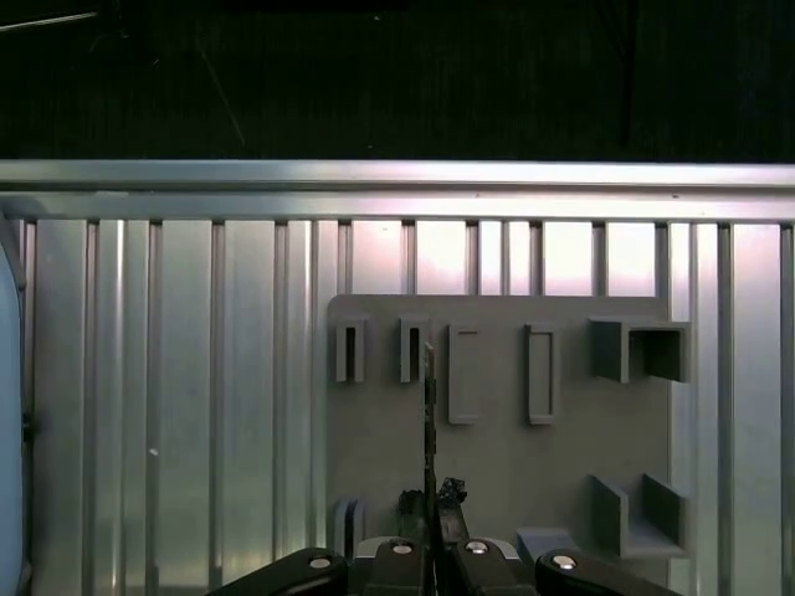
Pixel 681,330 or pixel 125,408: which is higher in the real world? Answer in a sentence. Of pixel 681,330 and pixel 125,408, pixel 681,330 is higher.
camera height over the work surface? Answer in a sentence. The lens's height over the work surface is 30.5cm.
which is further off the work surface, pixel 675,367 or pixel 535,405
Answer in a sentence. The one that's higher is pixel 675,367.
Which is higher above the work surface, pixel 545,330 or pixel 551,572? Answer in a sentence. The one that's higher is pixel 551,572.
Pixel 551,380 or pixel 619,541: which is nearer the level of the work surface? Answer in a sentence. Of pixel 551,380 and pixel 619,541, pixel 551,380 is lower.
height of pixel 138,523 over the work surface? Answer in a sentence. Measured up from the work surface, pixel 138,523 is at 0.0cm.
